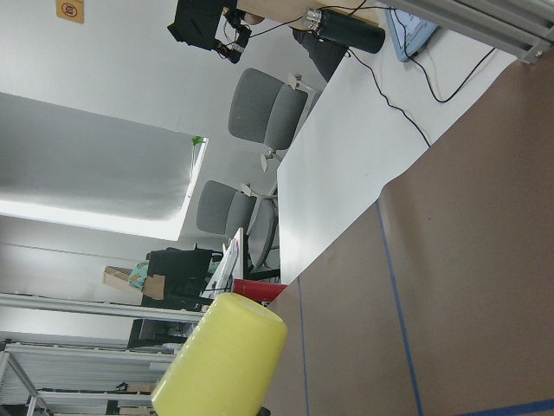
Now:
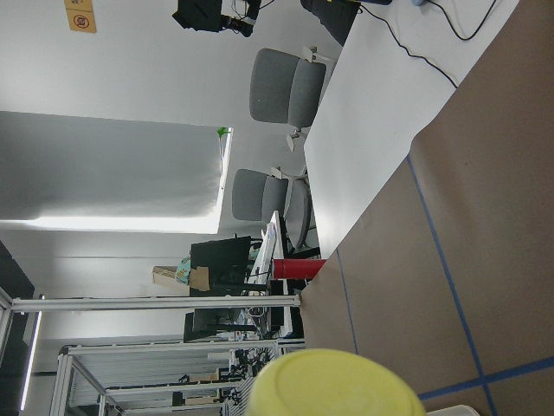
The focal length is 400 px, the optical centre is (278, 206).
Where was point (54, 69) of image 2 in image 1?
[34, 53]
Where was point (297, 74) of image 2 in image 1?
[279, 97]
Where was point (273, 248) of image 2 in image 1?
[233, 264]
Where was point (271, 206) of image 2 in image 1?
[236, 222]
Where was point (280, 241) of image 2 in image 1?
[241, 259]
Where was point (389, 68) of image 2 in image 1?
[368, 112]
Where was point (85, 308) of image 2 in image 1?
[33, 306]
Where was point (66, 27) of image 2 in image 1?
[52, 12]
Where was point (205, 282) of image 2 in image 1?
[160, 291]
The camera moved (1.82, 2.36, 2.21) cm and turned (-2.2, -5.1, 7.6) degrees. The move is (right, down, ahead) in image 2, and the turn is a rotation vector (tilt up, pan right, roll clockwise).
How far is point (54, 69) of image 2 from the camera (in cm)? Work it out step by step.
Same point in image 1: (34, 53)
Lens distortion: small
Corrected for the turn = (34, 53) rotated by (2.2, 5.1, -7.6) degrees = (59, 74)
Shift in x = 59 - 54 = 5 px, too small to triangulate
Depth by eye: about 270.4 cm
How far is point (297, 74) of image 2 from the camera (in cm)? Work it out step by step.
Same point in image 1: (279, 97)
Lens distortion: small
Corrected for the turn = (279, 97) rotated by (2.2, 5.1, -7.6) degrees = (299, 79)
Shift in y = 79 - 74 = 5 px, too small to triangulate
Depth by eye: about 236.4 cm
